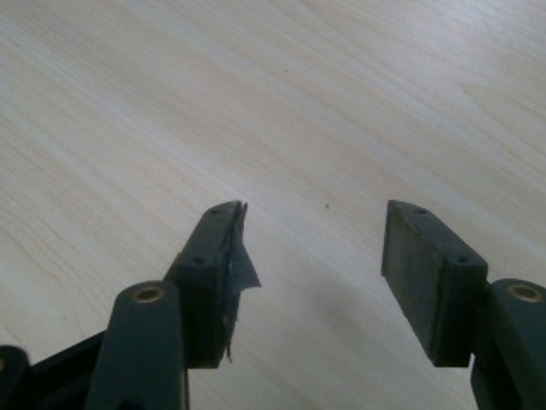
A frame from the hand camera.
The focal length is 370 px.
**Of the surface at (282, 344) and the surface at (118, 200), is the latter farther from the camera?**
yes

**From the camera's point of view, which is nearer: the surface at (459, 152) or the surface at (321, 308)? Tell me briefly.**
The nearer one is the surface at (321, 308).

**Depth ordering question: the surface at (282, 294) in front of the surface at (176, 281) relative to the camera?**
no

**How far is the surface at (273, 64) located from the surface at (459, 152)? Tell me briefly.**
Close to 3.8 in.

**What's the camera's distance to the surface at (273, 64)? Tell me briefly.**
I'd say 7.2 in.

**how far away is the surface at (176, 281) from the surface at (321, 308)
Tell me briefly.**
roughly 3.1 in

